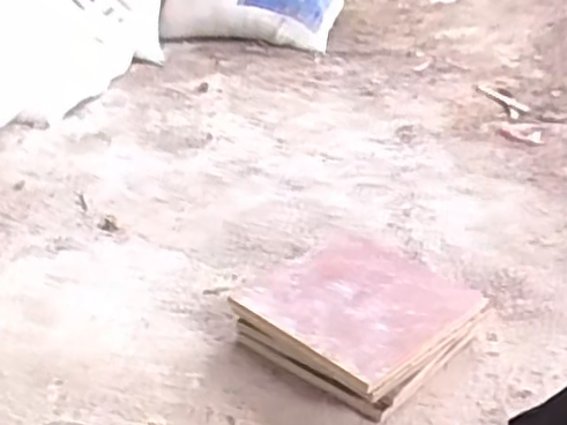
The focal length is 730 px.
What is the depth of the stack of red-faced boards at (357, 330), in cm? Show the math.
Edges: (254, 276), (427, 379)
Physical size ≈ 27.8 cm
Size in pixels = √((427 − 254)² + (379 − 276)²) = 201 px
Distance = focal length × physical size / size in pixels = 730 × 27.8 / 201 = 101.0 cm
